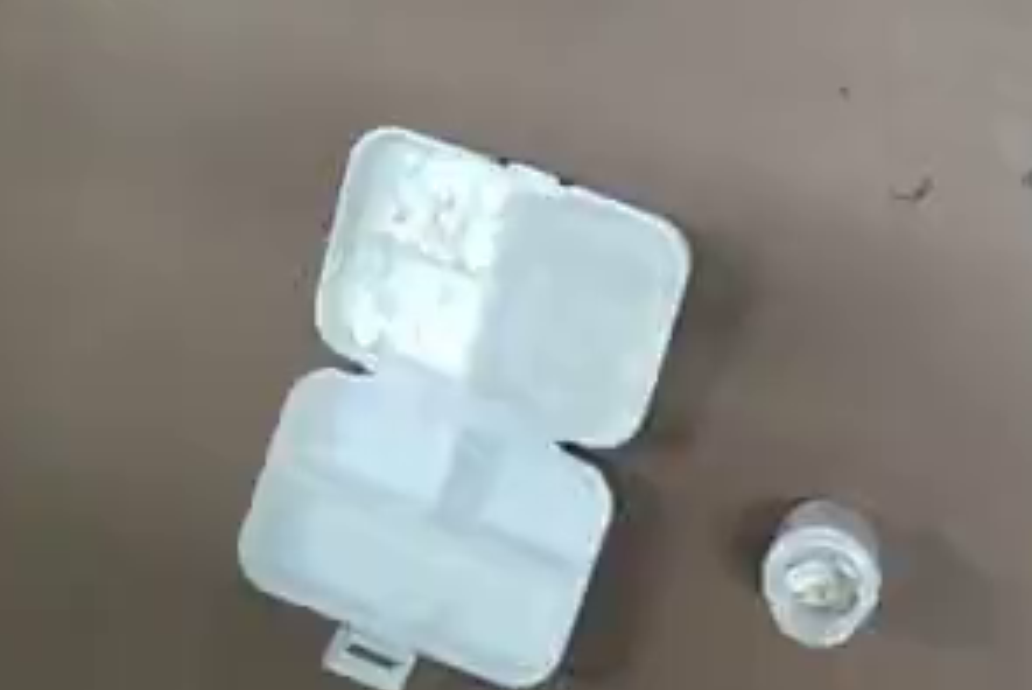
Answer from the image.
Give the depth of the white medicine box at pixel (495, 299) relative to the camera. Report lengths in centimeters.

41.4 cm

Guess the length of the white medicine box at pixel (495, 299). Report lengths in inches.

6.5 in

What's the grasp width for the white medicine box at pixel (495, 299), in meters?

0.099 m

